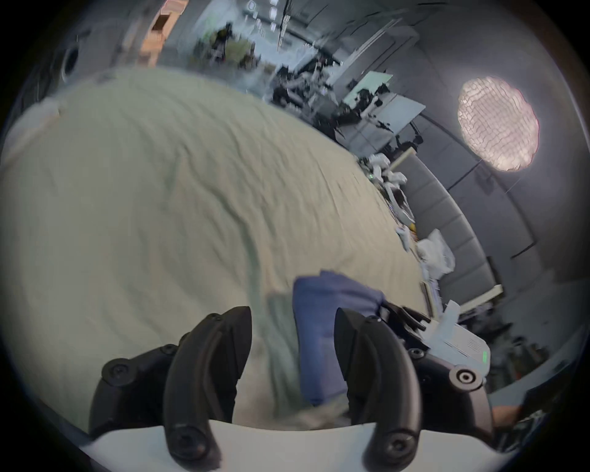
Tell me which of the surface at (189, 318) and the surface at (209, 105) sits nearer to the lens. Answer: The surface at (189, 318)
Tell me which of the surface at (438, 261) and the surface at (281, 302) sits nearer to the lens. Answer: The surface at (281, 302)
Tell me which of the surface at (382, 349) and the surface at (226, 175) sits nearer to the lens. Answer: The surface at (382, 349)
distance from camera to the surface at (168, 121)? Answer: 239 mm
Tell me the distance between the surface at (168, 121) and the surface at (438, 261). Answer: 1196 mm
Estimate the real-world distance between the surface at (226, 175) and the surface at (382, 349). Answer: 288 mm
